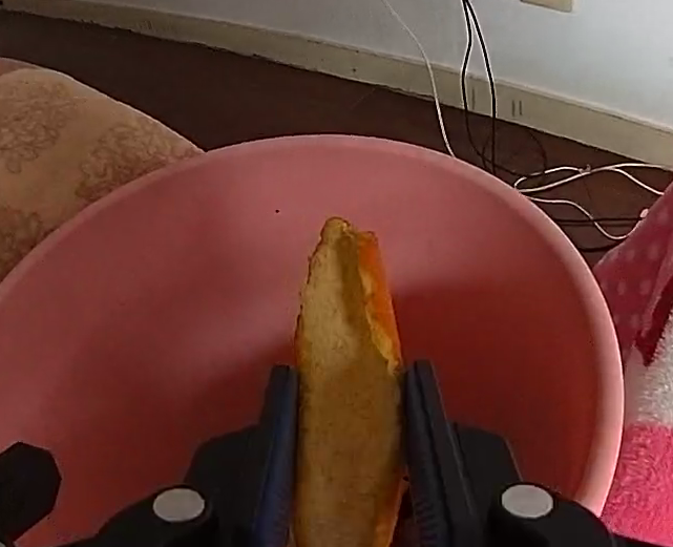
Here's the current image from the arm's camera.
measured distance the surface at [433, 339] to the surface at [278, 324] (centimetres): 7.7
lens-to-surface at [622, 150] distance (centimetres): 98.1
the surface at [278, 324] vs the surface at [522, 294] nearer camera: surface at [522, 294]
depth difference (the surface at [653, 77] farther than the surface at [601, 448]) (centimetres): 72.0
farther of the surface at [433, 339] and the surface at [645, 319]: surface at [433, 339]
